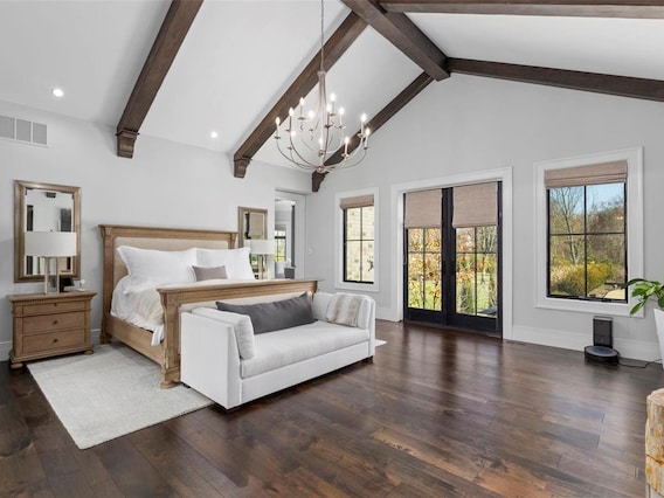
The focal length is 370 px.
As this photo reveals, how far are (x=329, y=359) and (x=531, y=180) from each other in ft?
11.3

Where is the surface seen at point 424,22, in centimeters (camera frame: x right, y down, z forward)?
(105, -258, 426)

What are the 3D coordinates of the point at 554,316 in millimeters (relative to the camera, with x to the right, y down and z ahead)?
(2700, 818, 4601)

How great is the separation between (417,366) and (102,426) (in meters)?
2.73

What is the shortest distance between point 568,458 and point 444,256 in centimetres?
376

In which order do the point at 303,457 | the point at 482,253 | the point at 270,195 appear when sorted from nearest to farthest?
the point at 303,457 → the point at 482,253 → the point at 270,195

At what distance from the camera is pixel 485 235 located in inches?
209

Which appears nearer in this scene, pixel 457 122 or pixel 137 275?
pixel 137 275

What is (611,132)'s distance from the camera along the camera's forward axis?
418cm

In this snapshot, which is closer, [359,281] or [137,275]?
[137,275]

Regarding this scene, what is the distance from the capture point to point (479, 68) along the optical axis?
15.7 feet

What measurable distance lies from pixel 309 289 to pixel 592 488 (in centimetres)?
296

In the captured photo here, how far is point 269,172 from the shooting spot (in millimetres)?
6516

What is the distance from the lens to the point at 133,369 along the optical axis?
347 centimetres

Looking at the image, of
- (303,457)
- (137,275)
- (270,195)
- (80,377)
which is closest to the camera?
(303,457)

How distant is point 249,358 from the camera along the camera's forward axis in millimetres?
2706

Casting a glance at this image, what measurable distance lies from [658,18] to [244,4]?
3.42 metres

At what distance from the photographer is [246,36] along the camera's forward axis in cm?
404

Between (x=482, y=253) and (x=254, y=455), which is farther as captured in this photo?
(x=482, y=253)

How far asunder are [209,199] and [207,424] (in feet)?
12.9

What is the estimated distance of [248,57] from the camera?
4.32 m

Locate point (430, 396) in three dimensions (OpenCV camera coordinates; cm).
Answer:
(78, 117, 296)

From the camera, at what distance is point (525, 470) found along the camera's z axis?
2.01 m
